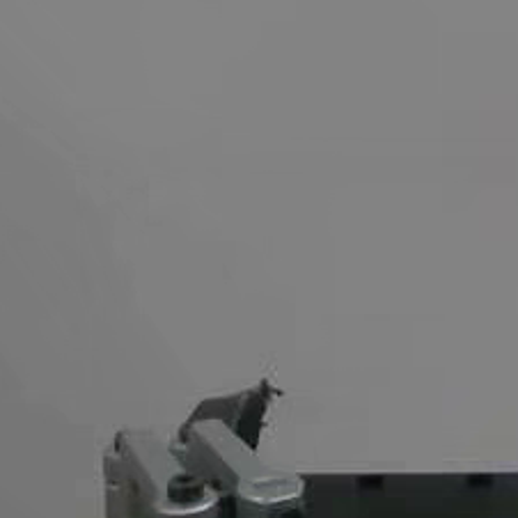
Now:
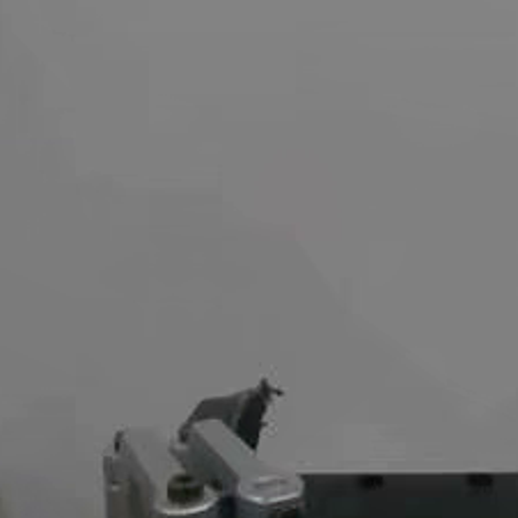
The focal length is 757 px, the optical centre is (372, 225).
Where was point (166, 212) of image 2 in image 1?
[31, 204]
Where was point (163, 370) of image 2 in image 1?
[25, 372]
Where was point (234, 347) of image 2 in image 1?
[103, 349]
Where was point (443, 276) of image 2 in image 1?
[325, 279]
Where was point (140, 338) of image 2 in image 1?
[0, 338]
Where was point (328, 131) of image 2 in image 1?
[208, 125]
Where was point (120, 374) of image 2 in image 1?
out of view
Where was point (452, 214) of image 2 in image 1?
[335, 215]
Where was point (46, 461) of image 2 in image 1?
out of view
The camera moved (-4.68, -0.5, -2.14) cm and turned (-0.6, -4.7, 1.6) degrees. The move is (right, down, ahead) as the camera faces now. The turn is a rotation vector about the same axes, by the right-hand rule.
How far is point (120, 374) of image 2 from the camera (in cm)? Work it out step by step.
In image 1: out of view, so can't triangulate
Depth ~ 64.9 cm
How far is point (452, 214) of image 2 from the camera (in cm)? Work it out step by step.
In image 1: (335, 215)
Lens distortion: small
With the camera's turn undone = (335, 215) rotated by (0.6, 4.7, -1.6) degrees = (397, 207)
Disparity in x = 397 - 452 = -55 px
Pixels from centre = 397 - 372 = 25 px
Depth = (focal length * move right - pixels from centre * move ahead) / disparity = (757 * (-4.68) - 25 * (-2.14)) / (-55) = (-3542.76 - (-53.5)) / (-55) = -3489.26 / (-55) = 63.4 cm
